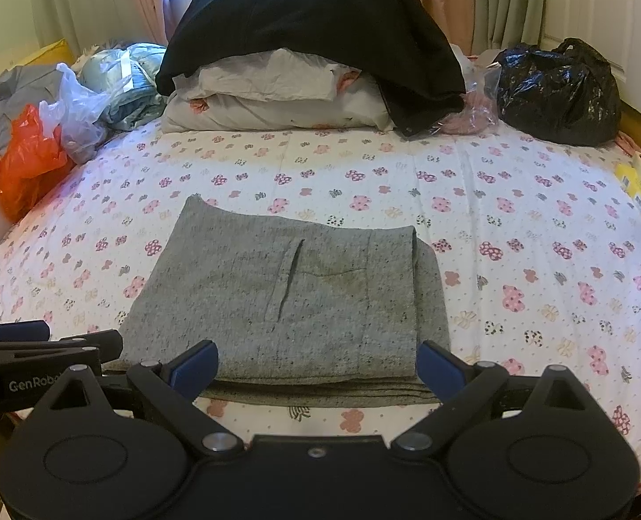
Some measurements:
* **the surface at (166, 403) → the surface at (257, 105) length:** 65 centimeters
* **distance from the surface at (473, 184) to the surface at (516, 143):** 22 centimeters
* **the surface at (257, 105) z-depth:** 61 centimeters
* **closer to viewer the surface at (166, 403) vs the surface at (476, 70):** The surface at (166, 403)
* **the surface at (168, 420) / the surface at (476, 70) distance:** 85 centimeters
* **extra camera distance the surface at (473, 184) compared to the surface at (168, 420):** 40 centimeters
* **the surface at (242, 333) camera range:** 25 centimeters
